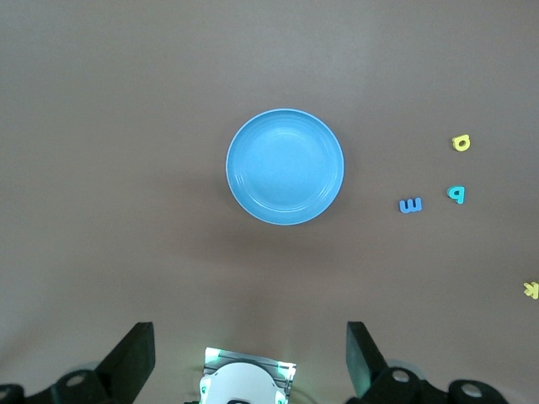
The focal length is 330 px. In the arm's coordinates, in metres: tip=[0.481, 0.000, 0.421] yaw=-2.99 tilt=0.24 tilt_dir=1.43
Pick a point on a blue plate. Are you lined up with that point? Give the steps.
Blue plate: at (285, 162)
Where the gripper would land: (282, 164)
Gap right in the image ≈ 0.004 m
Gap up in the image ≈ 0.005 m
Image right, in the arm's axes = (cos(yaw), sin(yaw)) = (cos(-2.99), sin(-2.99)) = (-0.989, -0.151)
Image up, in the arm's axes = (-sin(yaw), cos(yaw)) = (0.151, -0.989)
Move = gap right * image right + gap up * image up = 0.004 * (-0.989, -0.151) + 0.005 * (0.151, -0.989) = (-0.003, -0.006) m
Goal = tip + move = (0.481, 0.000) + (-0.003, -0.006) = (0.478, -0.006) m
Distance to move = sqrt((-0.003)^2 + (-0.006)^2) = 0.007 m
Lined up (within 0.02 m)? 0.007 < 0.02, so yes
